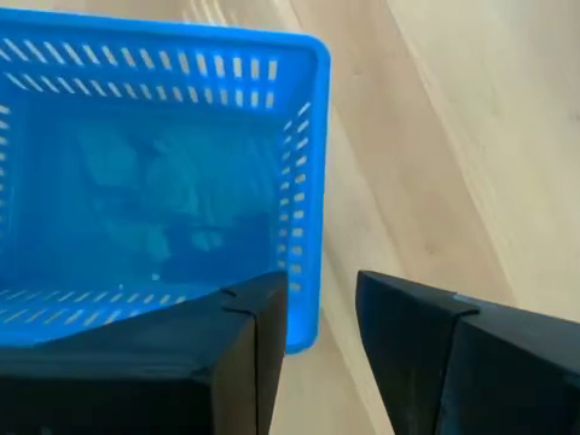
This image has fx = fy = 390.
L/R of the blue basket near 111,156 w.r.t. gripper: left
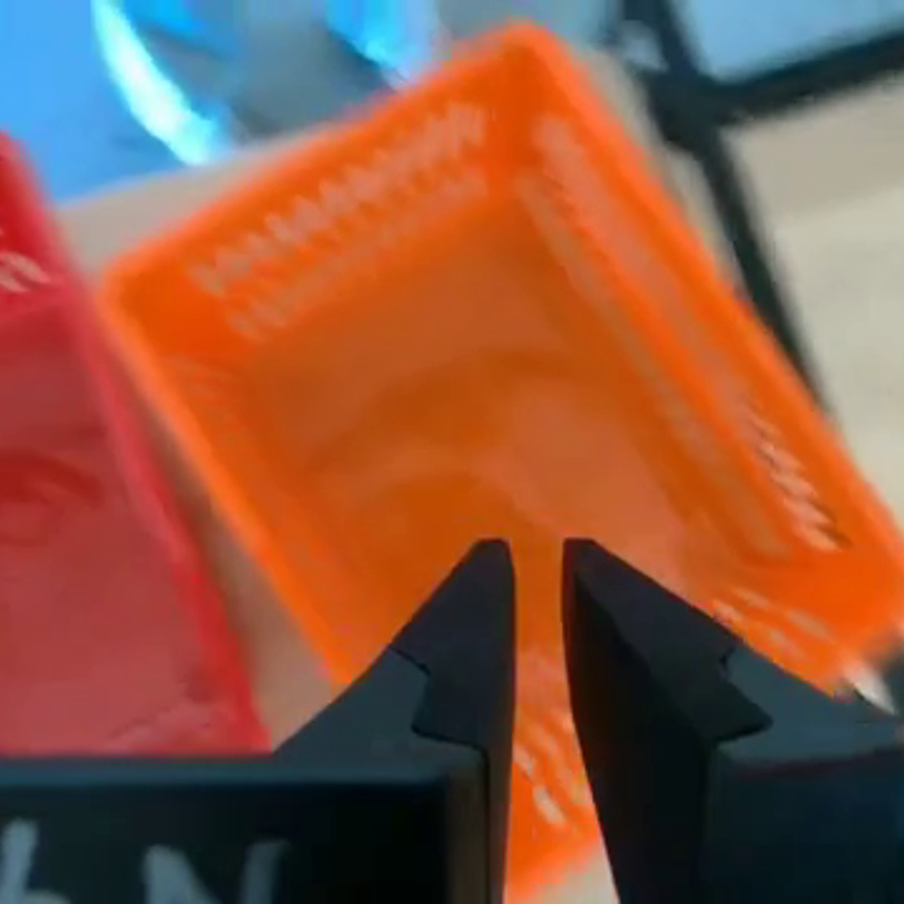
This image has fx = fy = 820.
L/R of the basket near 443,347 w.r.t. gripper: left
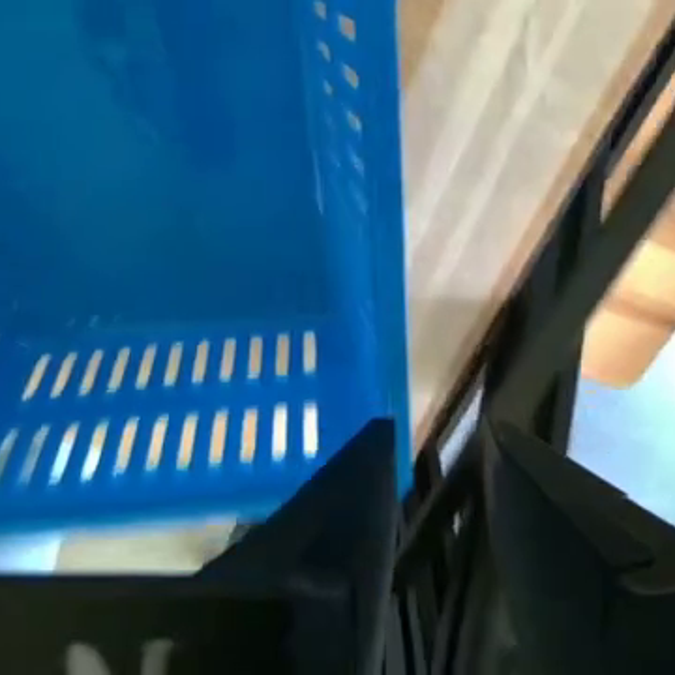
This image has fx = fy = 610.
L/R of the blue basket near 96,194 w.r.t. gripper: left
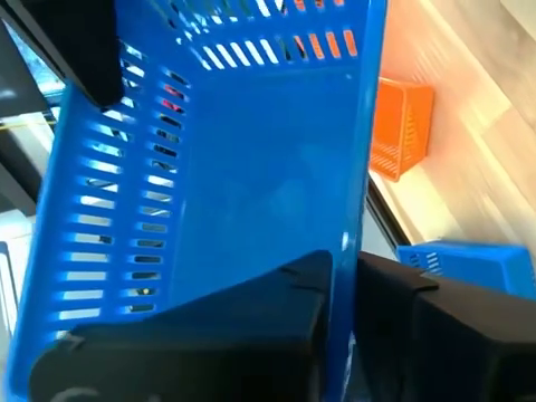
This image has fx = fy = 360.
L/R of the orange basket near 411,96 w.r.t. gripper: right
